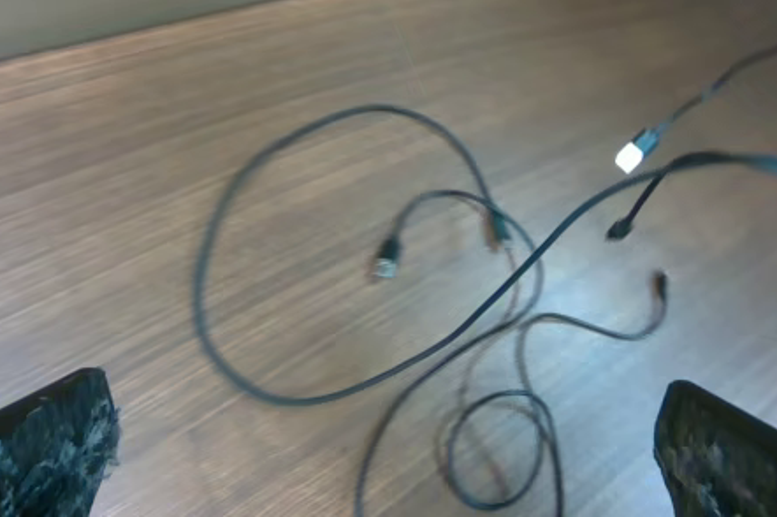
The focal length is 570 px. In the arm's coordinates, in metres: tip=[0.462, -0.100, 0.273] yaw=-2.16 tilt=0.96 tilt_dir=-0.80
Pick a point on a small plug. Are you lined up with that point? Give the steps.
Small plug: at (385, 264)
Spot straight below the gripper: (251, 465)
Gap right in the picture ≈ 0.081 m
Gap up in the picture ≈ 0.136 m
Picture right, in the arm's axes = (cos(yaw), sin(yaw)) = (cos(-2.16), sin(-2.16)) = (-0.556, -0.831)
Picture up, in the arm's axes = (-sin(yaw), cos(yaw)) = (0.831, -0.556)
Move = gap right · picture right + gap up · picture up = 0.081 · (-0.556, -0.831) + 0.136 · (0.831, -0.556) = (0.068, -0.143) m
Target = tip + move = (0.462, -0.100) + (0.068, -0.143) = (0.530, -0.243) m
Distance to move = √(0.068² + (-0.143)²) = 0.158 m
Lined up (within 0.02 m)? 0.158 ≥ 0.02, so no
